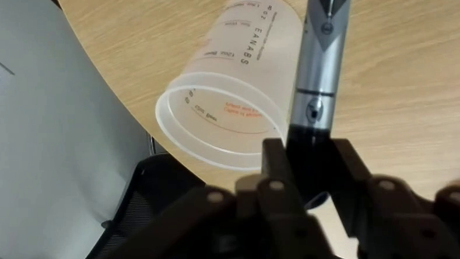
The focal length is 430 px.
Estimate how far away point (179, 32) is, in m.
0.388
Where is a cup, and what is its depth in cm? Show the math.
Location: (222, 105)
Edges: (195, 156), (296, 14)
Span in pixels = sqrt((296 - 195)**2 + (156 - 14)**2) = 174 px
Physical span ~ 13.2 cm
Distance from the camera = focal length * physical span / span in pixels = 430 * 13.2 / 174 = 32.6 cm
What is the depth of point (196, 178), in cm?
126.6
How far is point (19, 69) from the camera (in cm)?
129.2
